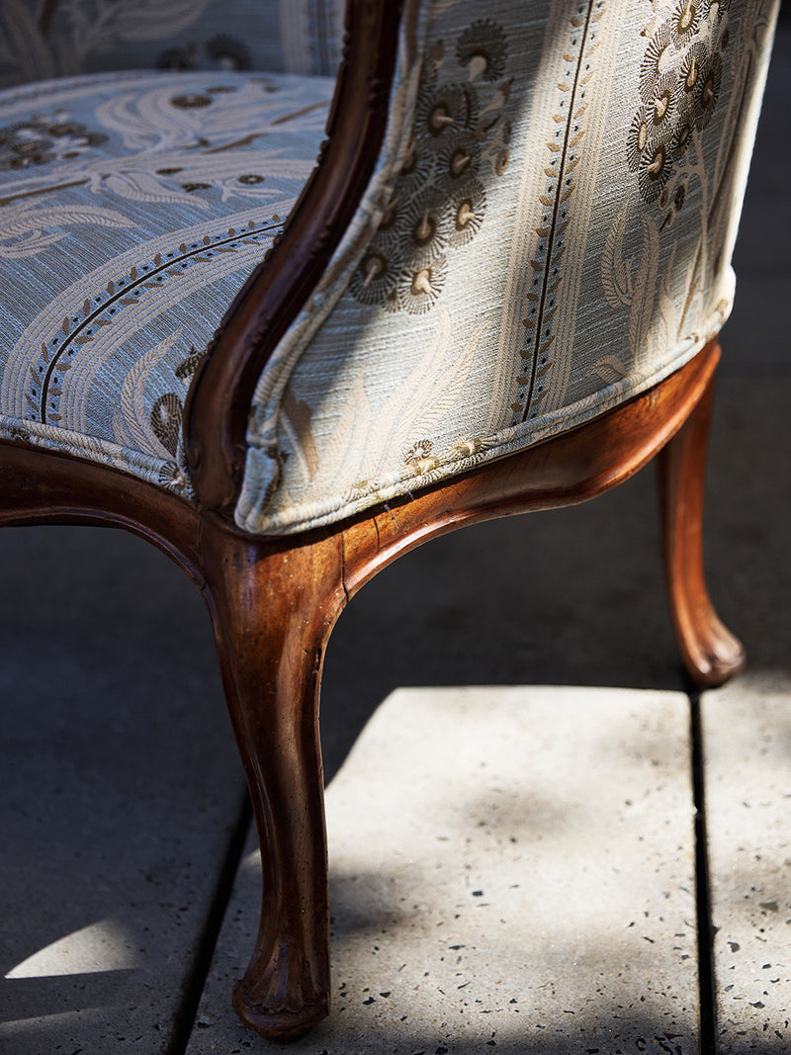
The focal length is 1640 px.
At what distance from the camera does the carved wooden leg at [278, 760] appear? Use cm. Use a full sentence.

The picture puts the carved wooden leg at [278, 760] at a depth of 100.3 cm.

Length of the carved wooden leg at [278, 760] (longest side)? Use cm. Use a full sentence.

A ruler laid along the carved wooden leg at [278, 760] would read about 30.0 cm.

